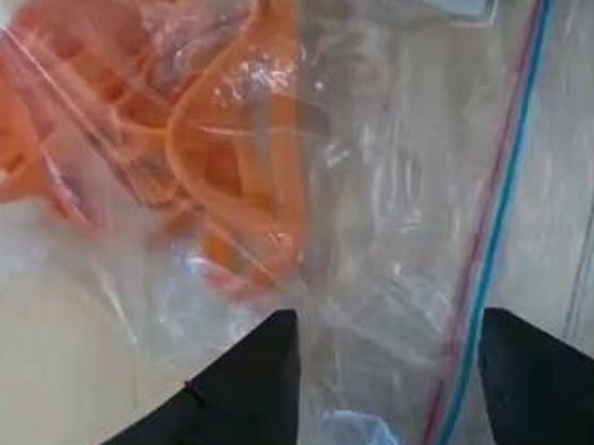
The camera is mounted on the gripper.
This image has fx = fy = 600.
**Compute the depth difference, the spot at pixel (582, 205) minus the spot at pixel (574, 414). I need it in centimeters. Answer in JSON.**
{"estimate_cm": 4.3}

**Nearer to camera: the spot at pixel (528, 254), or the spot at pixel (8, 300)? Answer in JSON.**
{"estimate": "spot at pixel (528, 254)"}

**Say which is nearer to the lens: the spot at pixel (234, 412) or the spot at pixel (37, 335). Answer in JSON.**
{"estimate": "spot at pixel (234, 412)"}

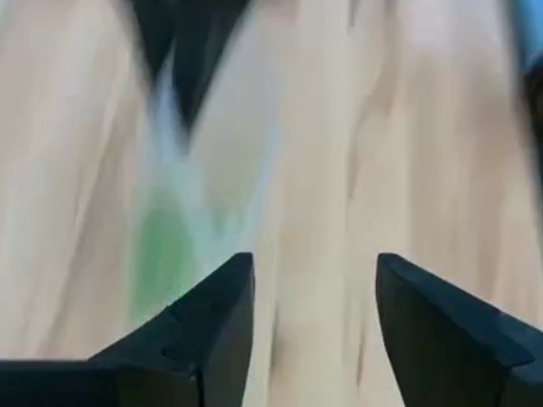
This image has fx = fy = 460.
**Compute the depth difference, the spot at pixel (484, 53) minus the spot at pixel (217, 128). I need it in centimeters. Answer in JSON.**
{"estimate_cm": 6.7}

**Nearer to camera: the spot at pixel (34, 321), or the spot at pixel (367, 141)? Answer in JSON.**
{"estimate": "spot at pixel (34, 321)"}

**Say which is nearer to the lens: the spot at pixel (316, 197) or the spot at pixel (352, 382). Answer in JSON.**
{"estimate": "spot at pixel (352, 382)"}

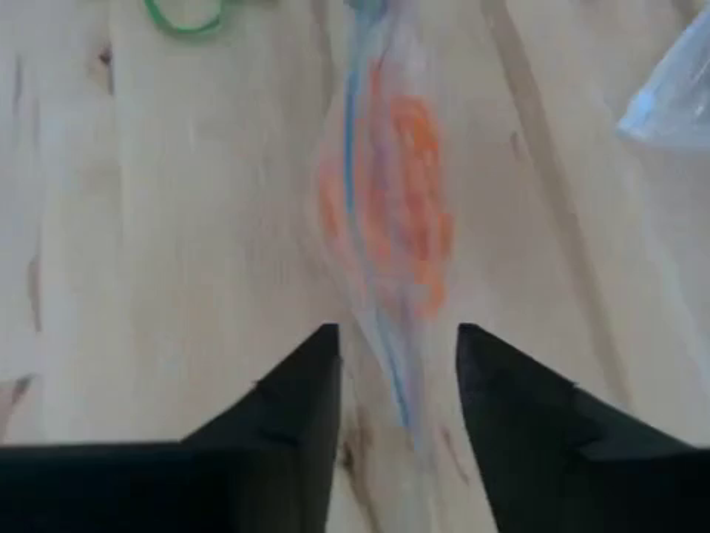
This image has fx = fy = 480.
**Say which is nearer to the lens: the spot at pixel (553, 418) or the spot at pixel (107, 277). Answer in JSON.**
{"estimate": "spot at pixel (553, 418)"}

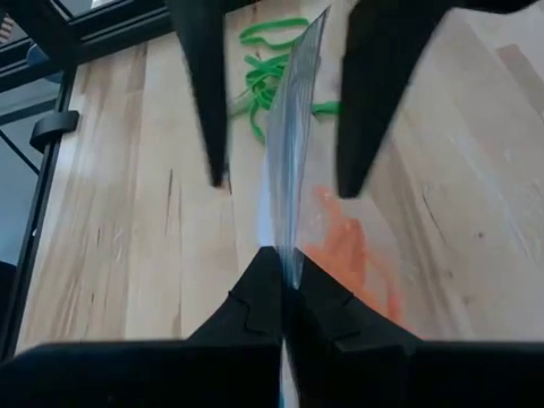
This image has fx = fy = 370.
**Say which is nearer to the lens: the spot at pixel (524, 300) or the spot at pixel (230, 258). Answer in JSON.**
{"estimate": "spot at pixel (524, 300)"}

